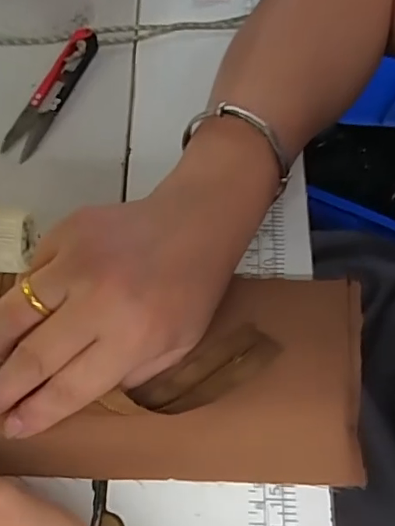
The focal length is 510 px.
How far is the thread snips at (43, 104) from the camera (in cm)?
33.3
